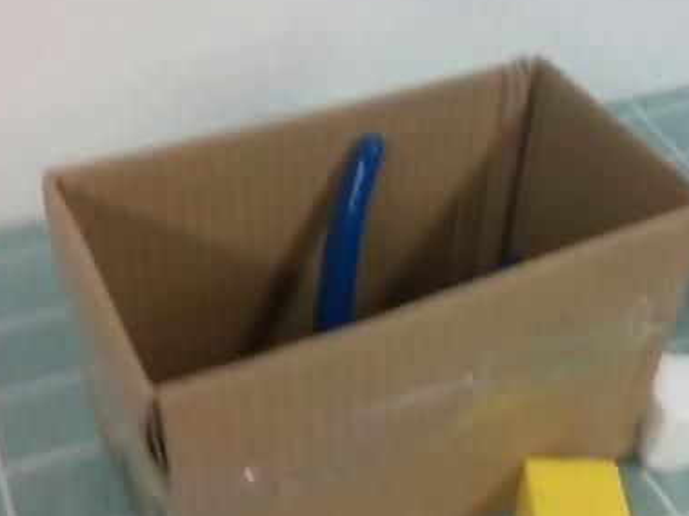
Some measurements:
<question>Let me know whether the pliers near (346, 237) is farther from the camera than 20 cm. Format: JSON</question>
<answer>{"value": true}</answer>
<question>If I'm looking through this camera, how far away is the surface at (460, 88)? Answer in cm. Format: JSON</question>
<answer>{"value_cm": 42}</answer>
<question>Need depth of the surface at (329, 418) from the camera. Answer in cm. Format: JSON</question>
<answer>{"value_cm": 34}</answer>
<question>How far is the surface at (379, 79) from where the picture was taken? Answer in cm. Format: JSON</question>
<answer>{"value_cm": 59}</answer>
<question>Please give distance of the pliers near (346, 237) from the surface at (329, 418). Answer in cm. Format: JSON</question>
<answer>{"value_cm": 9}</answer>
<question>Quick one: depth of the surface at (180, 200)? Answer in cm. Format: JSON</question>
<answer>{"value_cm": 40}</answer>
